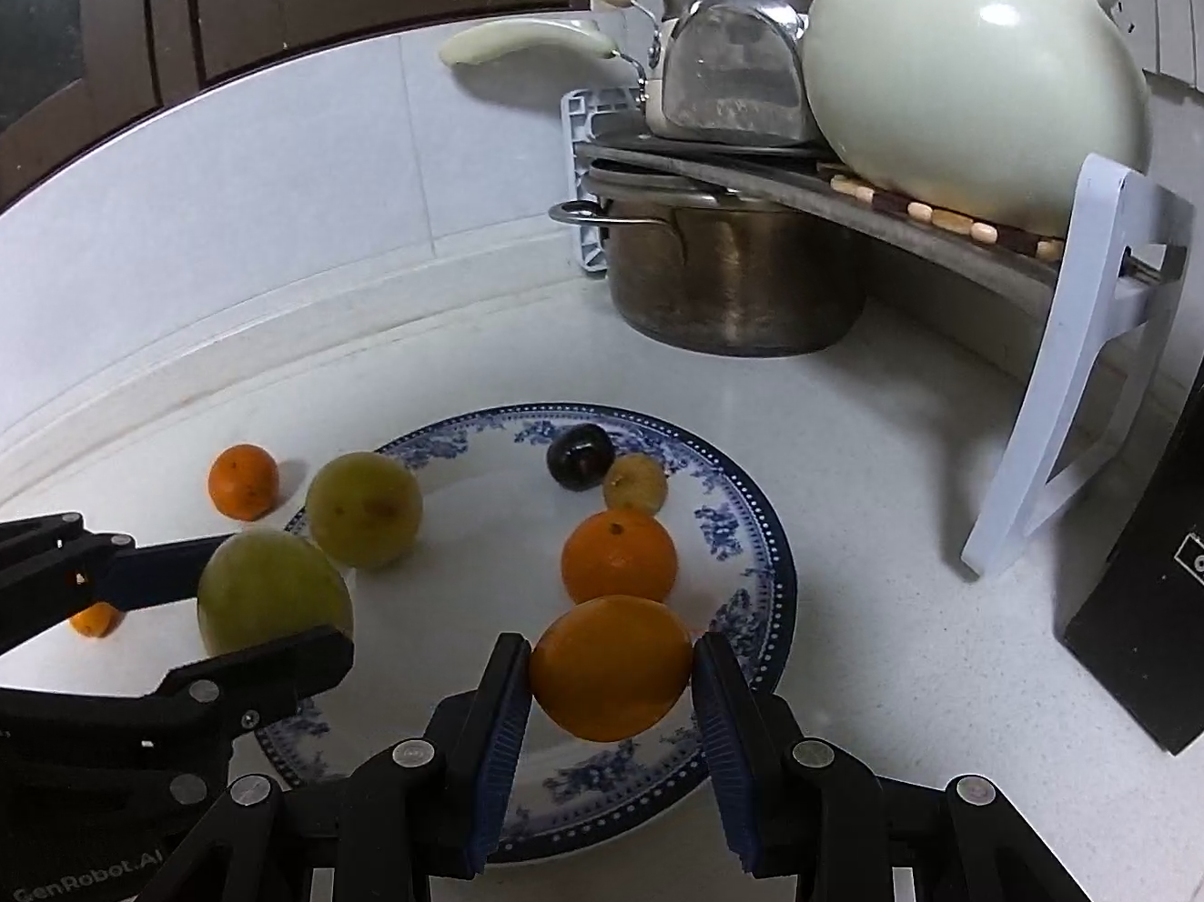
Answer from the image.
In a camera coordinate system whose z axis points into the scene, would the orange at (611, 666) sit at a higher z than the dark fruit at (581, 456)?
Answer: no
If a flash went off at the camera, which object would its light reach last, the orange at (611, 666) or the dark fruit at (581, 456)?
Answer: the dark fruit
